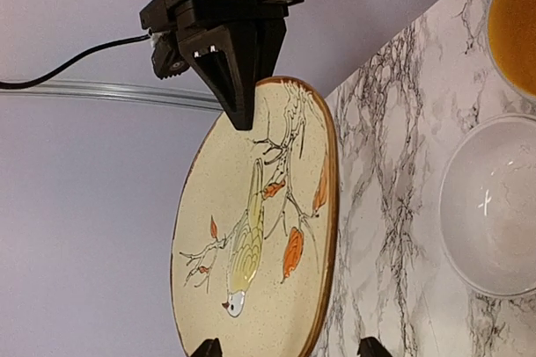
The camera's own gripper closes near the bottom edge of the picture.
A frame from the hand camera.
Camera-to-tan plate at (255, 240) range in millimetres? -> 174 mm
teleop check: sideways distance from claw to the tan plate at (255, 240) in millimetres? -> left by 20 mm
